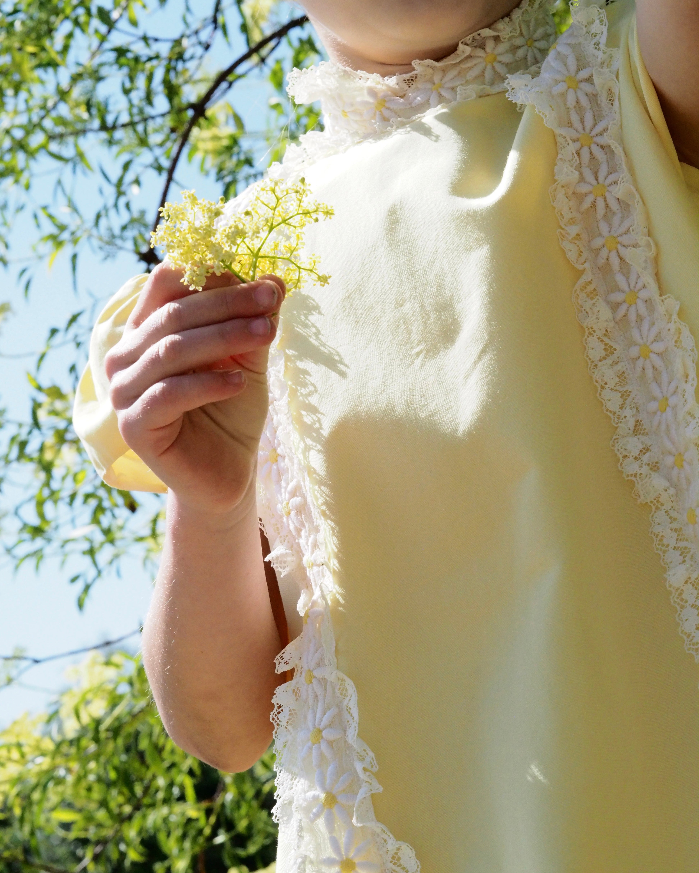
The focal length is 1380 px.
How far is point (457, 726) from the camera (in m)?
0.45
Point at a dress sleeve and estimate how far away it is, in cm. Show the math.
Pixel: (100, 406)
Edges: (114, 294), (114, 486)
Span in pixels = 486 − 294 = 192 px
True span ≈ 7.7 cm
Depth = focal length × true span ÷ span in pixels = 1380 × 7.7 ÷ 192 = 55.3 cm
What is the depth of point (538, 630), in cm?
43.1
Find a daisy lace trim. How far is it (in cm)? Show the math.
Pixel: (315, 687)
Edges: (280, 333), (341, 870)
Span in pixels = √((341 − 280)² + (870 − 333)²) = 540 px
True span ≈ 18.7 cm
Depth = focal length × true span ÷ span in pixels = 1380 × 18.7 ÷ 540 = 47.8 cm
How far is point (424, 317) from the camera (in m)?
0.46
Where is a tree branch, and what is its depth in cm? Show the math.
Pixel: (203, 109)
Edges: (138, 256), (302, 15)
Span in pixels = √((302 − 138)² + (256 − 15)²) = 292 px
True span ≈ 21.4 cm
Depth = focal length × true span ÷ span in pixels = 1380 × 21.4 ÷ 292 = 101.1 cm
